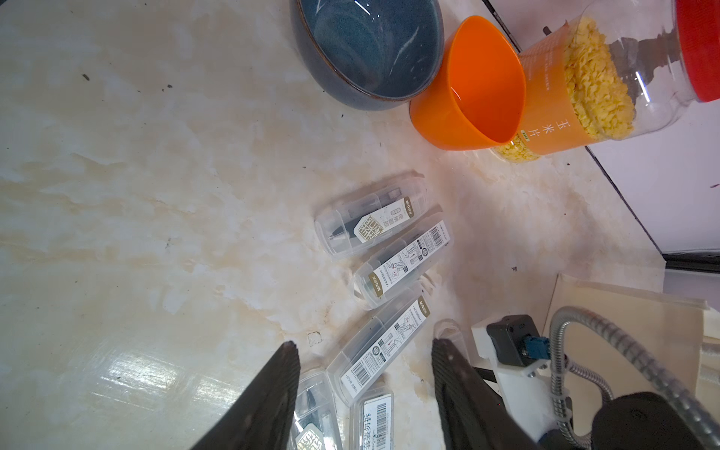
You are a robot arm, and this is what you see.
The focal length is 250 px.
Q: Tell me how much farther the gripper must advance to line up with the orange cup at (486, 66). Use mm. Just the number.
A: 266
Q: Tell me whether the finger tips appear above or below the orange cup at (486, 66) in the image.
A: below
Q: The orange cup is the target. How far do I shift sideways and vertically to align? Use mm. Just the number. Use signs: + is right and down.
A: (140, -101)
